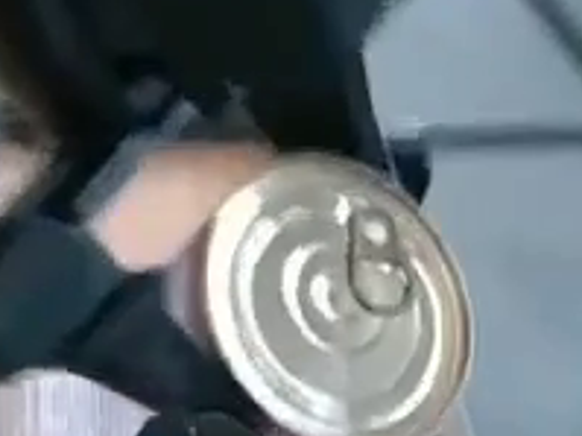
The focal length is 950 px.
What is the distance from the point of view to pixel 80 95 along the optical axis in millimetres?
235

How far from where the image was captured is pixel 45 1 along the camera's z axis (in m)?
0.23

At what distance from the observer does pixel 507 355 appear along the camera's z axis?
1.61 m

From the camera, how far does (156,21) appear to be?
0.737 ft

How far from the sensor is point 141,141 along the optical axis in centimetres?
24.5

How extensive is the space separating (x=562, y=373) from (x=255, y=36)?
1482 mm

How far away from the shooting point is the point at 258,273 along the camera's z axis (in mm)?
240

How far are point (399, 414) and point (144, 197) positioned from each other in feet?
0.88

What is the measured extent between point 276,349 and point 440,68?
1.98 meters

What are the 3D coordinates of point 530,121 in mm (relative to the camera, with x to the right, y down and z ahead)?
(473, -192, 2083)

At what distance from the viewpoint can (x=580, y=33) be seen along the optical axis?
2.36 m

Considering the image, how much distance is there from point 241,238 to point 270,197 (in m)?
0.02

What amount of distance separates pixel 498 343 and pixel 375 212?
141.0cm

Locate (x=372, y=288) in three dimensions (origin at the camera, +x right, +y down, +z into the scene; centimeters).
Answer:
(2.0, 1.9, 25.5)

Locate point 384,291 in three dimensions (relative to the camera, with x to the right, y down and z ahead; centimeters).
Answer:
(2.3, 1.9, 25.7)

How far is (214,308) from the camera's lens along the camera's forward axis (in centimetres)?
22.7

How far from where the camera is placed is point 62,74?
0.762ft
